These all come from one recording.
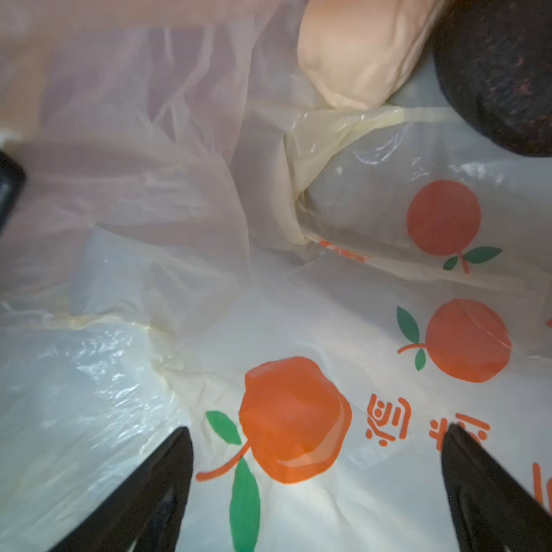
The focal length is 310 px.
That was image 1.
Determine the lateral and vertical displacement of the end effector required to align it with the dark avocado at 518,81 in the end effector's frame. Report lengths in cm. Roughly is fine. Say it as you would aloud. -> nine centimetres to the right; ten centimetres up
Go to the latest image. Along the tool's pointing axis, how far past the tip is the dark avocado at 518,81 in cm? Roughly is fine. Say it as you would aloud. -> ten centimetres
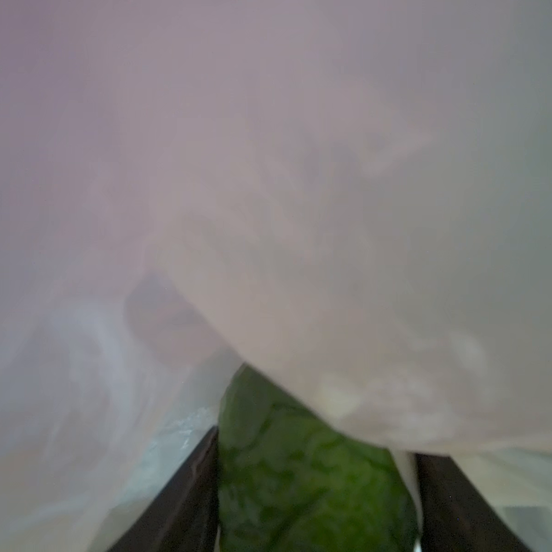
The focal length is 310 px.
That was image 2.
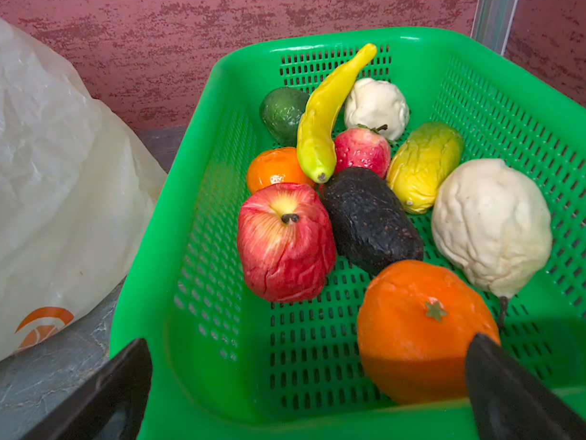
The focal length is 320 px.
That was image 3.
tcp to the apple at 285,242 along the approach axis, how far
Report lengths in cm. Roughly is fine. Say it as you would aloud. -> nine centimetres
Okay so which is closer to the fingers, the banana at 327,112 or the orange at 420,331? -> the orange
